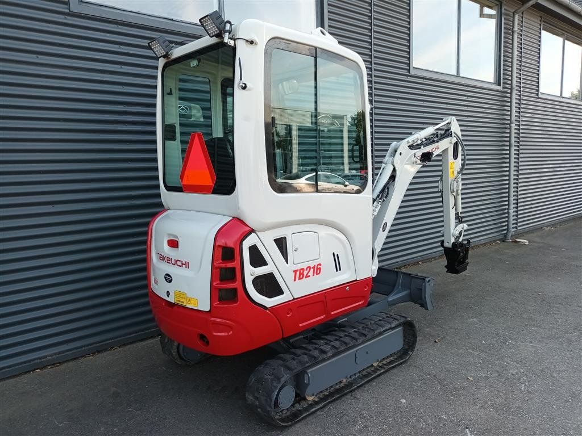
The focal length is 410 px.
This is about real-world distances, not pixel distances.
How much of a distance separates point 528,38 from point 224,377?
998 cm

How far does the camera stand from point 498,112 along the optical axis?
8.77 metres

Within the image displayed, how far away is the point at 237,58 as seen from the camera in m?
2.56

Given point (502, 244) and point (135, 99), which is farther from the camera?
point (502, 244)

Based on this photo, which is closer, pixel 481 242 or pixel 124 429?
pixel 124 429

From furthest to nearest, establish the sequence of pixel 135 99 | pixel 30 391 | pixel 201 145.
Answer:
pixel 135 99, pixel 30 391, pixel 201 145

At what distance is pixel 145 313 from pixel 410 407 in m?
2.84

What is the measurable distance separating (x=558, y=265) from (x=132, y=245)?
684 cm

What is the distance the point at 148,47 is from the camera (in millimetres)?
4223

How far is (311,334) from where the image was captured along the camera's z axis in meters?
3.46

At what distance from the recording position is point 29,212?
367 cm

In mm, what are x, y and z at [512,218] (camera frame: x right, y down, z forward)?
(5071, 20, 9320)

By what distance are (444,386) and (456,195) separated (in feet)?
7.46

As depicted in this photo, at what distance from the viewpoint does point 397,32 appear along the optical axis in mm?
6719

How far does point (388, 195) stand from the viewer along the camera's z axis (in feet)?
13.2

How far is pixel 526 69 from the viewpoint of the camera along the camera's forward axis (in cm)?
933

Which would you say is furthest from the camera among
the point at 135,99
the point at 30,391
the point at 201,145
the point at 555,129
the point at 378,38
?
the point at 555,129

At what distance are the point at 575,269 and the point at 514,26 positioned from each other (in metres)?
5.42

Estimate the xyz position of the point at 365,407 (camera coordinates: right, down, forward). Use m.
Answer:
(0.57, 1.45, 3.11)

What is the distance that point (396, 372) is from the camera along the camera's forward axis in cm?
362

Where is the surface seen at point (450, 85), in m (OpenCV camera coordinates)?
(3.02, -2.52, 7.71)

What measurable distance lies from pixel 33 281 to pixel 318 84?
3097 millimetres

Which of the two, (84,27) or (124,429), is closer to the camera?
(124,429)
